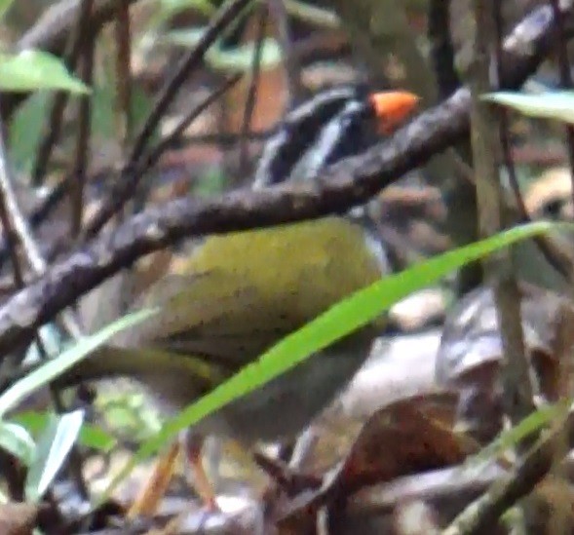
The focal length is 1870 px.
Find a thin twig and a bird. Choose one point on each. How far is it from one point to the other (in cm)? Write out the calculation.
Thin twig: pixel (82, 145), depth: about 63.2 cm
Bird: pixel (259, 299), depth: about 63.7 cm
Gap across the image: about 7.9 cm
Depth gap = 63.7 - 63.2 = 0.5 cm
Total distance = sqrt(gap across the image^2 + depth gap^2) = sqrt(7.9^2 + 0.5^2) = 7.9 cm
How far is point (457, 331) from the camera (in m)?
0.616
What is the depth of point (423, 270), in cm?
42.1
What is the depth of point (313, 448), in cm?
69.8
